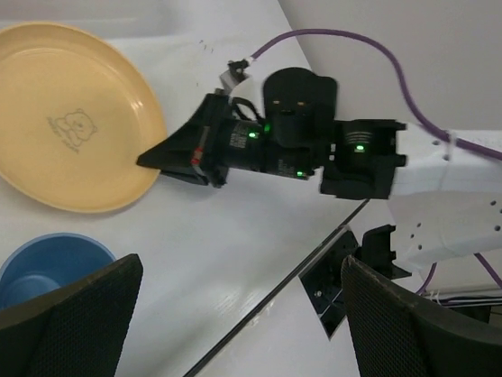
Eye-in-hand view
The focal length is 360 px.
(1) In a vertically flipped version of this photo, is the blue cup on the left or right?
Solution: left
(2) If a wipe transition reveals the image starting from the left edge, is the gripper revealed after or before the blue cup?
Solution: after
